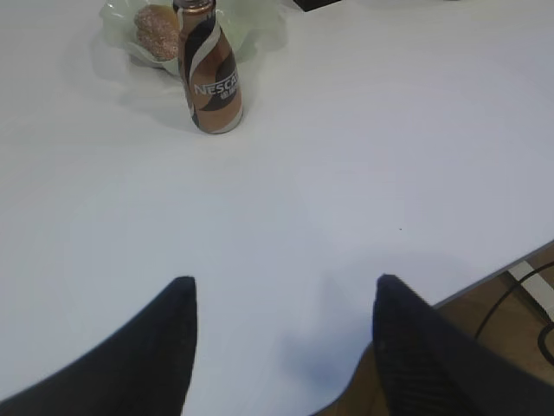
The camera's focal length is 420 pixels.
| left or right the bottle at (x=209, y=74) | left |
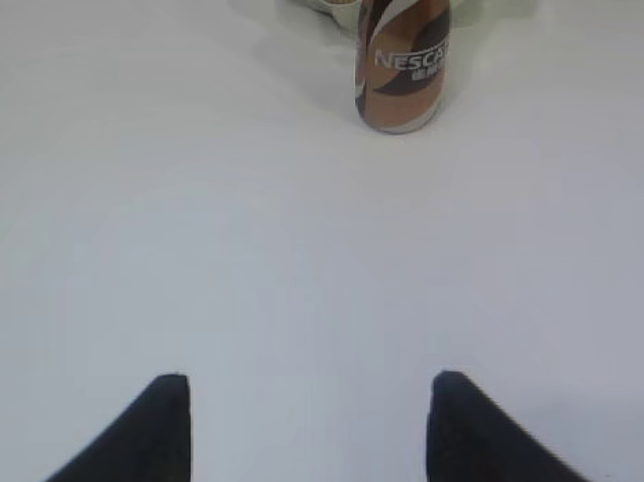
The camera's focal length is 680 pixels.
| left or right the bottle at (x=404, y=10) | right |
